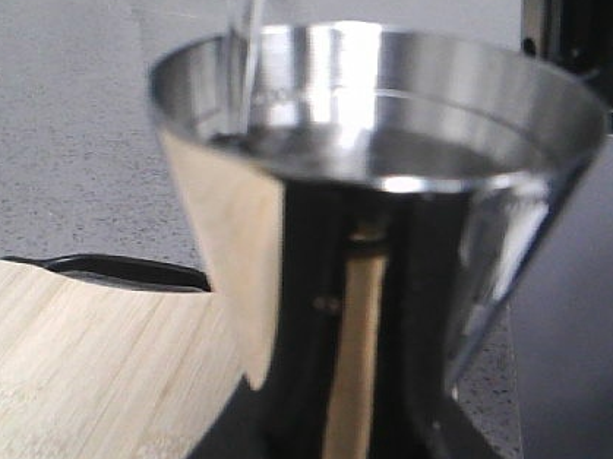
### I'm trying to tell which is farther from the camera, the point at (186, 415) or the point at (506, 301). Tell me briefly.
The point at (186, 415) is deeper.

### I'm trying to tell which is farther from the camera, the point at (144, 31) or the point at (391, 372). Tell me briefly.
The point at (144, 31) is deeper.

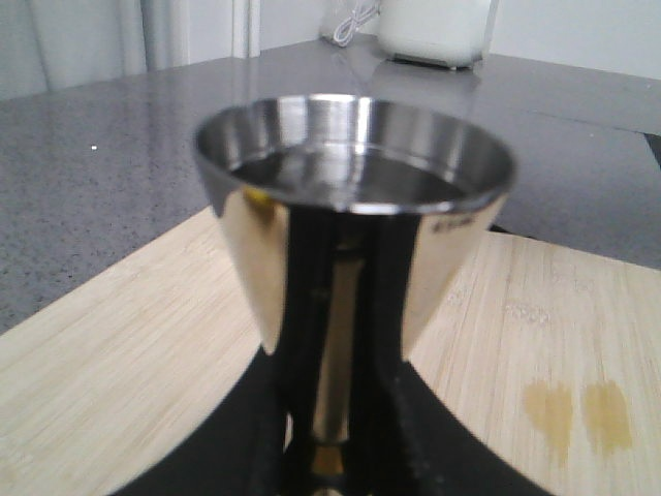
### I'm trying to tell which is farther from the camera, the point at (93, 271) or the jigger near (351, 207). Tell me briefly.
The point at (93, 271) is deeper.

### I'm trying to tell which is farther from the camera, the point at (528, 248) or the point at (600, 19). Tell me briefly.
The point at (600, 19) is deeper.

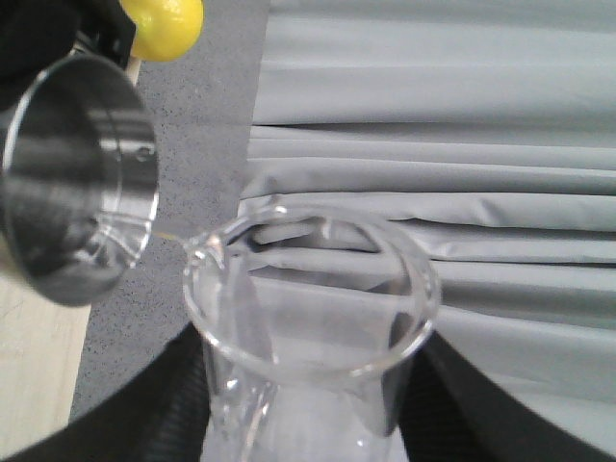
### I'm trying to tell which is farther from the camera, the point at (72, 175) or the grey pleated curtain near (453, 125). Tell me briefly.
The grey pleated curtain near (453, 125) is deeper.

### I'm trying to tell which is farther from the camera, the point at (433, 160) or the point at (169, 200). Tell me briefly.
The point at (433, 160) is deeper.

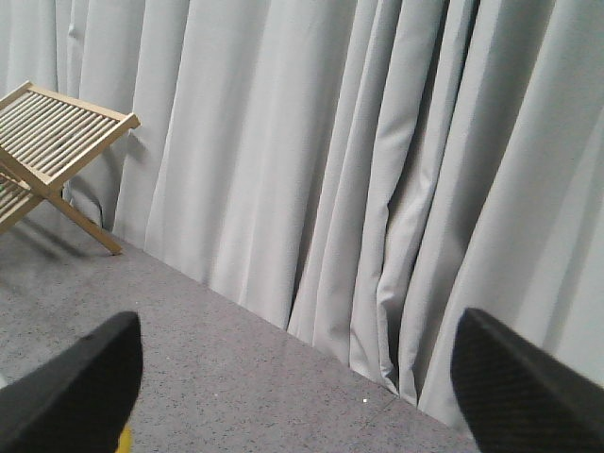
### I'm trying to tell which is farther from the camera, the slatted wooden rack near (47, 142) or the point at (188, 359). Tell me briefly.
The slatted wooden rack near (47, 142) is deeper.

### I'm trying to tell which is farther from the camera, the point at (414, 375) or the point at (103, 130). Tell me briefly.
The point at (103, 130) is deeper.

